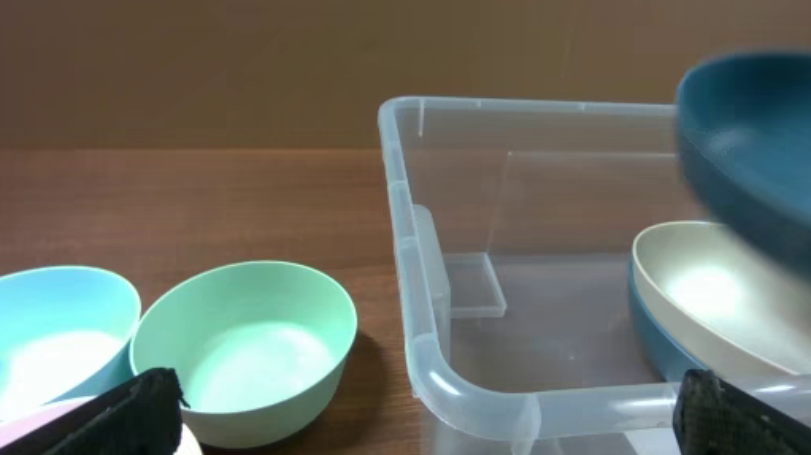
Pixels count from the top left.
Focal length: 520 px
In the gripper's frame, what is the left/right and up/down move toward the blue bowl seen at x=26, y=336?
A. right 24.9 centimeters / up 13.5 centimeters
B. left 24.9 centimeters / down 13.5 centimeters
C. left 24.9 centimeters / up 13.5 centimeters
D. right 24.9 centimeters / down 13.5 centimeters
B. left 24.9 centimeters / down 13.5 centimeters
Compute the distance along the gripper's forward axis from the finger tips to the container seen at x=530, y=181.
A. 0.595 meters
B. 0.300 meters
B. 0.300 meters
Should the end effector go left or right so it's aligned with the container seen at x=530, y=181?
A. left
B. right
B. right
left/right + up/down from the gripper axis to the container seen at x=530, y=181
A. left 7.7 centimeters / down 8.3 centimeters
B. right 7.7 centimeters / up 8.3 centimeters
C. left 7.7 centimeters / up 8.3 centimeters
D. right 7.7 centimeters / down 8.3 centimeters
D. right 7.7 centimeters / down 8.3 centimeters
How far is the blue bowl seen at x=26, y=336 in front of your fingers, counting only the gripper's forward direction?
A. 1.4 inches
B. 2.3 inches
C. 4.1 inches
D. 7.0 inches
D. 7.0 inches
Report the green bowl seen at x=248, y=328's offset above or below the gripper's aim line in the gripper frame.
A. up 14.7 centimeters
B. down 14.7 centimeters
B. down 14.7 centimeters
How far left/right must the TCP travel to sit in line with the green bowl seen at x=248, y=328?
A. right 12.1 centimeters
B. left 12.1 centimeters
B. left 12.1 centimeters
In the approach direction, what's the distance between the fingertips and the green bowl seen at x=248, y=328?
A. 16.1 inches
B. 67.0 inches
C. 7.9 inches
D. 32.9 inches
C. 7.9 inches
